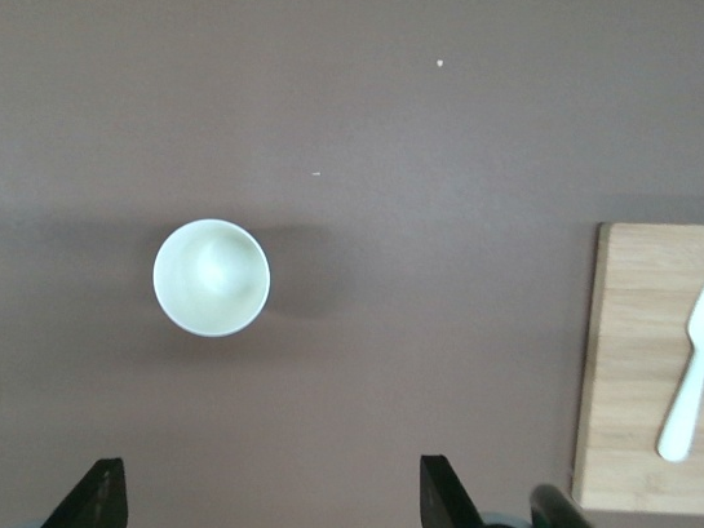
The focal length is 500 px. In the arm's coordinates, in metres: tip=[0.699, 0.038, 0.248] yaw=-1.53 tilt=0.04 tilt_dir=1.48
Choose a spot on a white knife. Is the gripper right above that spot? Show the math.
White knife: at (687, 390)
Where the gripper would land: (300, 321)
Offset right in the image: about 0.305 m
Offset up in the image: about -0.053 m
Image right, in the arm's axes = (cos(yaw), sin(yaw)) = (cos(-1.53), sin(-1.53)) = (0.041, -0.999)
Image up, in the arm's axes = (-sin(yaw), cos(yaw)) = (0.999, 0.041)
Move = offset right * image right + offset up * image up = 0.305 * (0.041, -0.999) + (-0.053) * (0.999, 0.041) = (-0.040, -0.307) m
Target = tip + move = (0.699, 0.038) + (-0.040, -0.307) = (0.659, -0.269) m
Length of the move = sqrt((-0.040)^2 + (-0.307)^2) = 0.310 m
Lined up (within 0.02 m)? 0.310 >= 0.02, so no
